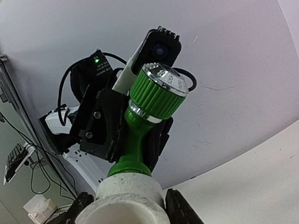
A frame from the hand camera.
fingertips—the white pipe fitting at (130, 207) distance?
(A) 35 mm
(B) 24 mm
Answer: (B) 24 mm
